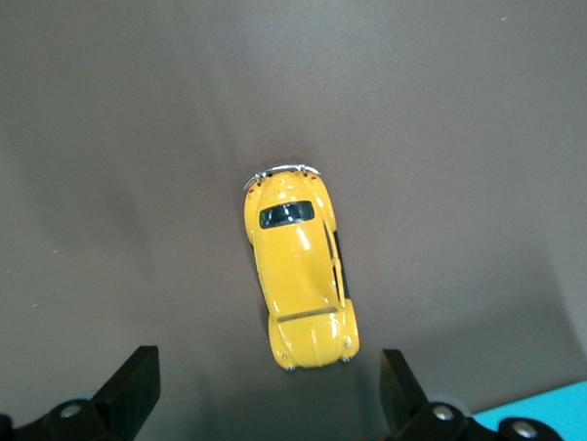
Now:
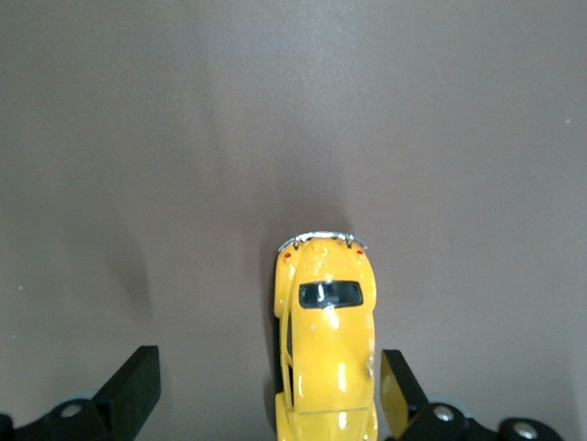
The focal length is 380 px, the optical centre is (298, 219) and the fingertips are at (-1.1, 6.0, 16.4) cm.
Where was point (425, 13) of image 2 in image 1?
out of view
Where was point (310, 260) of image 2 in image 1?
[269, 191]
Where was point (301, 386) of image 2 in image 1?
[272, 293]
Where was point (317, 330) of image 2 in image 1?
[277, 244]
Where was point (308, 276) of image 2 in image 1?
[266, 203]
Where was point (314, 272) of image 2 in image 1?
[272, 199]
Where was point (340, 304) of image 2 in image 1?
[294, 221]
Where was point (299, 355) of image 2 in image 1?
[267, 265]
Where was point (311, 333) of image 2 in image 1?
[272, 248]
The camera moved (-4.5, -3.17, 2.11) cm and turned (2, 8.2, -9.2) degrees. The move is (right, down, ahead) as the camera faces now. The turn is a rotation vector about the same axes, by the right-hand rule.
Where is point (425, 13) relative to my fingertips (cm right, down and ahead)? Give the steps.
Match in image 1: out of view, so can't triangulate
Estimated depth: about 18.1 cm
Right of the camera: about 6.1 cm
Down from the camera: about -10.0 cm
From the fingertips = (right, down, depth) - fingertips = (6.1, -10.0, 18.1) - (-1.1, 6.0, 16.4) = (7.2, -16.0, 1.7) cm
Between the fingers? no
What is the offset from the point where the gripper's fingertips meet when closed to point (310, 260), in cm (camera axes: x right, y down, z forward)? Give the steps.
Match in image 1: (269, 191)
Lens distortion: small
Without the rotation = (269, 191) rotated by (-2, -8.2, 9.2) degrees = (218, 195)
Shift in x = 218 - 310 = -92 px
Pixels from centre = 218 - 298 = -80 px
Depth = (focal length * move right - pixels from centre * move ahead) / shift = (380 * (-4.5) - (-80) * 2.11) / (-92) = (-1710 - (-168.8)) / (-92) = -1541.2 / (-92) = 16.8 cm
Right of the camera = (x - centre x) * depth / focal length = (310 - 298) * 16.8 / 380 = 0.5 cm
Down from the camera = (y - centre y) * depth / focal length = (260 - 219) * 16.8 / 380 = 1.8 cm
From the fingertips = (right, down, depth) - fingertips = (0.5, 1.8, 16.8) - (-1.1, 6.0, 16.4) = (1.6, -4.2, 0.4) cm
Between the fingers? no
